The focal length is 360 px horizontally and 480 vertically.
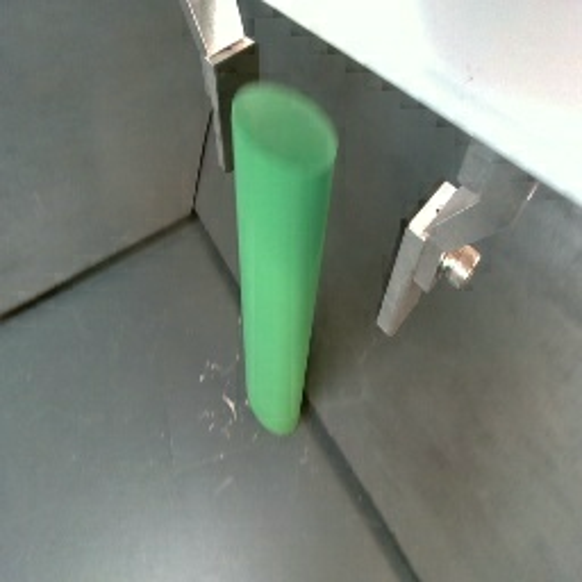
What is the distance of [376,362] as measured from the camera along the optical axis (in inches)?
8.02

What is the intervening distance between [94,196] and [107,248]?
1.22 inches

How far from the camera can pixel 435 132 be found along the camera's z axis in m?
0.201

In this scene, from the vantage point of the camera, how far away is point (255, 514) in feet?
0.662

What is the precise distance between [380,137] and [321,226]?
0.369ft

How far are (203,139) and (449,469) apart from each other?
0.847 ft

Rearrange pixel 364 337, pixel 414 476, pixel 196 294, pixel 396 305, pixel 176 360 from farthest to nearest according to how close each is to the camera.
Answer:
pixel 196 294 → pixel 176 360 → pixel 364 337 → pixel 414 476 → pixel 396 305

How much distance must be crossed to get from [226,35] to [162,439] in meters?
0.176

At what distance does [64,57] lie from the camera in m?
0.255

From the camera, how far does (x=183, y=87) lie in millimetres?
294

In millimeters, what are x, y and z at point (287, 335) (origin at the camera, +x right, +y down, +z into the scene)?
(2, 14, 163)

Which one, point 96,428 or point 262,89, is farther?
point 96,428

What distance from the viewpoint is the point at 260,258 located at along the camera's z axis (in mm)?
137

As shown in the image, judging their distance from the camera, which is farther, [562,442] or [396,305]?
[562,442]

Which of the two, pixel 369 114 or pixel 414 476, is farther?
pixel 369 114

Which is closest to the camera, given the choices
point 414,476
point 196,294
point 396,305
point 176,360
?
point 396,305

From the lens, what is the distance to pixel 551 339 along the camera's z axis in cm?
16.2

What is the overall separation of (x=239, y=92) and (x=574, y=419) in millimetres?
175

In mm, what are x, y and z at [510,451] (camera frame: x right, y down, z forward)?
(106, 56, 166)

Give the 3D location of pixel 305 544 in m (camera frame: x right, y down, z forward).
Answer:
(0.012, 0.104, 0.196)

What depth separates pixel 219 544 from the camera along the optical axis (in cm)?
19.4

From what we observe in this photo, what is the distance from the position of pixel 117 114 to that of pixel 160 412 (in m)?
0.174

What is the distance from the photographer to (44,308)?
0.858 feet
